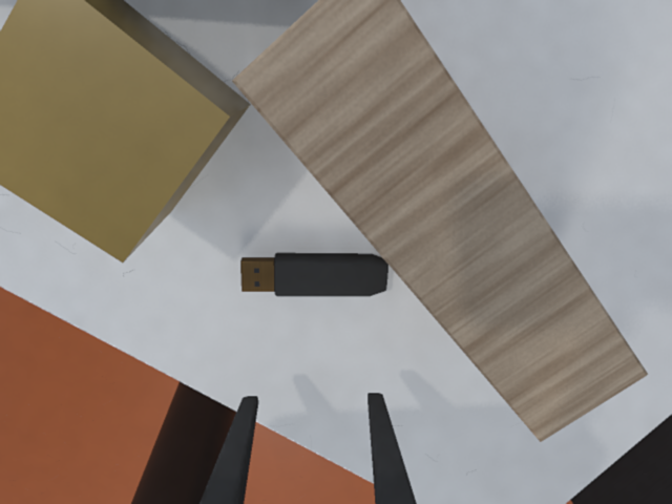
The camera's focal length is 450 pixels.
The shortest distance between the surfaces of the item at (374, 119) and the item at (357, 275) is 0.5 cm.
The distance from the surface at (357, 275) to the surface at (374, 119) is 7.8 cm.
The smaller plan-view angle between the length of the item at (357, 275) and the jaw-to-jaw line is 4 degrees.
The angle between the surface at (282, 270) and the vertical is 89 degrees.
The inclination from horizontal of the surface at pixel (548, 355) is 0 degrees.
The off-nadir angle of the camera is 22 degrees.
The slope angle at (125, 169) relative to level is 0 degrees.
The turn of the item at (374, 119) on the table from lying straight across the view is 51 degrees.
